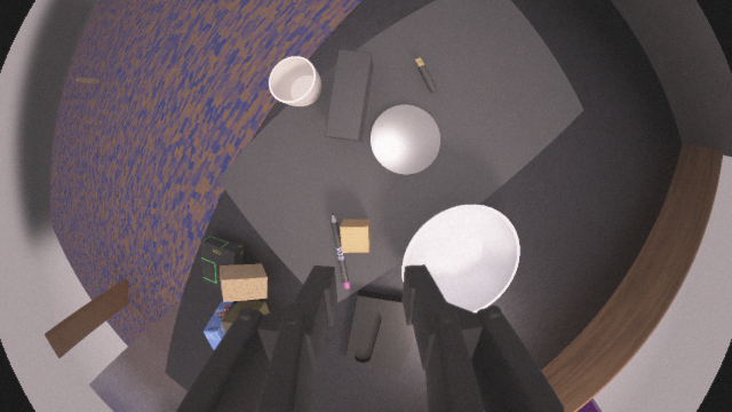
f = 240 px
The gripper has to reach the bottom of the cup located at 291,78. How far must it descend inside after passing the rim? about 55 mm
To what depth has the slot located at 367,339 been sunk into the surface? about 9 mm
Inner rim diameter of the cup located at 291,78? about 54 mm
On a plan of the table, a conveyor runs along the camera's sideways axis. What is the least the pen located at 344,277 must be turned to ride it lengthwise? about 82°
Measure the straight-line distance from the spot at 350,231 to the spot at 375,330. about 193 mm
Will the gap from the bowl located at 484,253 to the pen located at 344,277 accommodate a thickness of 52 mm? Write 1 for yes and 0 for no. 1
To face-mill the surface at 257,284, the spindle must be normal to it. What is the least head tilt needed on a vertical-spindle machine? about 38°
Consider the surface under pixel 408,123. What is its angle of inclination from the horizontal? about 0°
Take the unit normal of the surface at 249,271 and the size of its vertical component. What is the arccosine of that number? about 90°
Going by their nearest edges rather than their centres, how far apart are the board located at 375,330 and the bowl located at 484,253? about 24 mm
